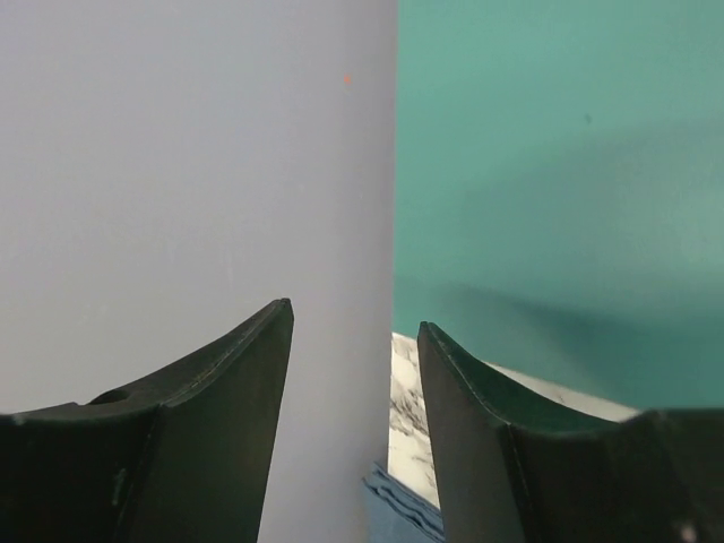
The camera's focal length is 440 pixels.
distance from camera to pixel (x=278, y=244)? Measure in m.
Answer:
Close to 0.252 meters.
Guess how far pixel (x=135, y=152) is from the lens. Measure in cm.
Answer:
Its depth is about 20.7 centimeters.
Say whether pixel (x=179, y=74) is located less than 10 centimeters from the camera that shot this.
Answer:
No.
